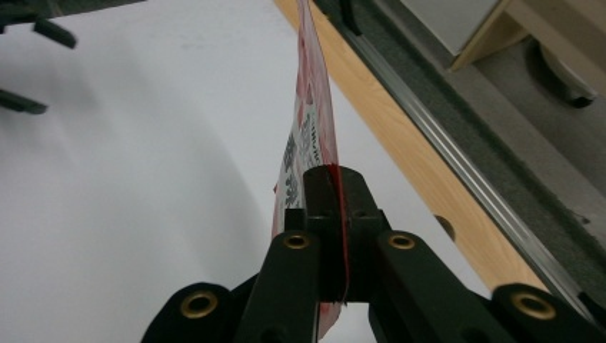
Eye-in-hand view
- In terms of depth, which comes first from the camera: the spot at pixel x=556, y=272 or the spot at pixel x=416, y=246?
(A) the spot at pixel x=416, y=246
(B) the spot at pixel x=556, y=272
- A
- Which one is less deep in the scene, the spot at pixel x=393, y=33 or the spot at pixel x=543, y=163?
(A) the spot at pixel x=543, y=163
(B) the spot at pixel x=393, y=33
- A
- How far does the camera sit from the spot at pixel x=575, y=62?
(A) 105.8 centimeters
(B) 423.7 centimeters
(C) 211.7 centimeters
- A
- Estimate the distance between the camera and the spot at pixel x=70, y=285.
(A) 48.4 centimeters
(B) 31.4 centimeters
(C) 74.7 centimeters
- B
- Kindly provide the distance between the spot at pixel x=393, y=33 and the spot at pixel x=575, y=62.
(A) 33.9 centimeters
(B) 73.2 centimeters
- B
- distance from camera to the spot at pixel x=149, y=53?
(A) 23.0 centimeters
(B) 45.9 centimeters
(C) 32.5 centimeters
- B
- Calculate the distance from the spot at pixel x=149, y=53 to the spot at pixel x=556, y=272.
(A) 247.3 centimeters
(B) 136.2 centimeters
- B
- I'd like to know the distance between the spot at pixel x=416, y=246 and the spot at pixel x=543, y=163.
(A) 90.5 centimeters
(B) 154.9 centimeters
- B
